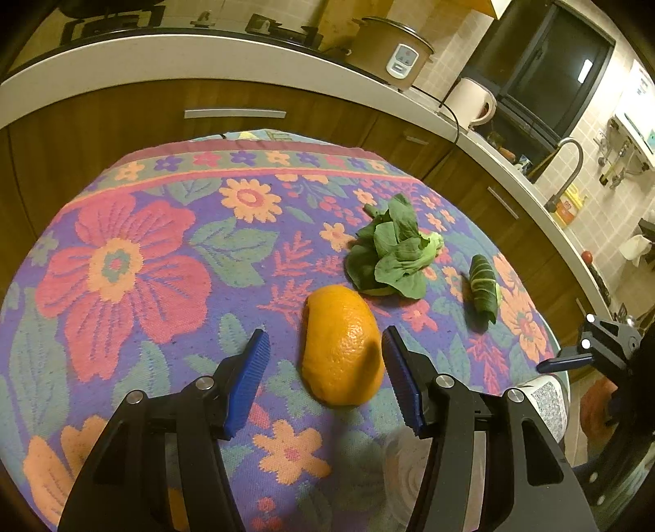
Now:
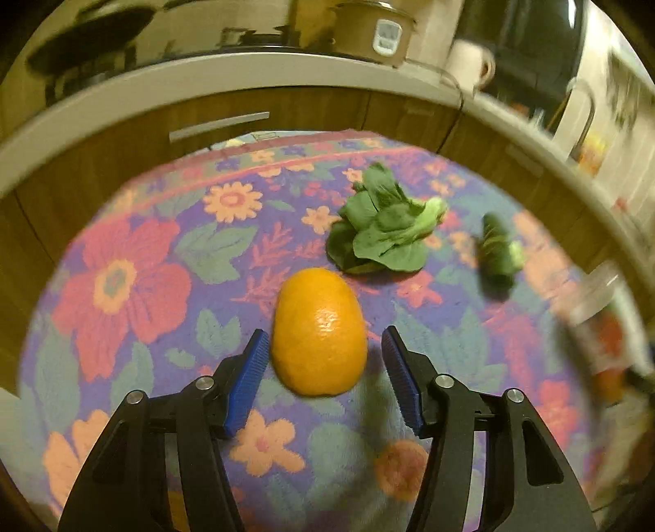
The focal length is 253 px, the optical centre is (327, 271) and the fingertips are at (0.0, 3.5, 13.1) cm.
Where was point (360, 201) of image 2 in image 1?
[386, 230]
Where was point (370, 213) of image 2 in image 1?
[393, 243]
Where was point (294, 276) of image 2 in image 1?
[320, 291]
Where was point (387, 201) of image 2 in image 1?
[407, 234]
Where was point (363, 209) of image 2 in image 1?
[388, 238]
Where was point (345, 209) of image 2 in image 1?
[371, 234]
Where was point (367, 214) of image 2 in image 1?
[391, 243]
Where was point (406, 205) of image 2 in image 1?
[419, 239]
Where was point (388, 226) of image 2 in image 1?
[403, 256]
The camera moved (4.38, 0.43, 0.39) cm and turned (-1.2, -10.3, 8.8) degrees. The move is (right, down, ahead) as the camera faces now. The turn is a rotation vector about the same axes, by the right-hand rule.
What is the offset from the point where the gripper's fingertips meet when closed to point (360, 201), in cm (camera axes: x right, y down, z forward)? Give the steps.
In image 1: (386, 230)
Lens distortion: small
Corrected for the turn = (386, 230) rotated by (1.2, 10.3, -8.8) degrees = (429, 209)
Disparity in x = 429 - 360 = 69 px
Pixels from centre = 429 - 327 = 102 px
Depth = (focal length * move right - pixels from centre * move ahead) / disparity = (253 * 4.38 - 102 * 0.39) / 69 = (1108.14 - 39.78) / 69 = 1068.36 / 69 = 15.5 cm
Right of the camera = (x - centre x) * depth / focal length = (360 - 327) * 15.5 / 253 = 2.0 cm
Down from the camera = (y - centre y) * depth / focal length = (201 - 271) * 15.5 / 253 = -4.3 cm
From the fingertips = (right, down, depth) - fingertips = (2.0, -4.3, 15.5) - (0.0, 3.5, 13.1) = (2.0, -7.8, 2.4) cm
Would closing now pinch that exact spot? no
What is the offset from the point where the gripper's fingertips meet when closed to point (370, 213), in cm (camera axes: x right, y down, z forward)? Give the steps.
In image 1: (393, 243)
Lens distortion: small
Corrected for the turn = (393, 243) rotated by (1.2, 10.3, -8.8) degrees = (439, 222)
Disparity in x = 439 - 370 = 69 px
Pixels from centre = 439 - 327 = 112 px
Depth = (focal length * move right - pixels from centre * move ahead) / disparity = (253 * 4.38 - 112 * 0.39) / 69 = (1108.14 - 43.68) / 69 = 1064.46 / 69 = 15.4 cm
Right of the camera = (x - centre x) * depth / focal length = (370 - 327) * 15.4 / 253 = 2.6 cm
Down from the camera = (y - centre y) * depth / focal length = (213 - 271) * 15.4 / 253 = -3.5 cm
From the fingertips = (right, down, depth) - fingertips = (2.6, -3.5, 15.4) - (0.0, 3.5, 13.1) = (2.6, -7.0, 2.3) cm
Would closing now pinch that exact spot? no
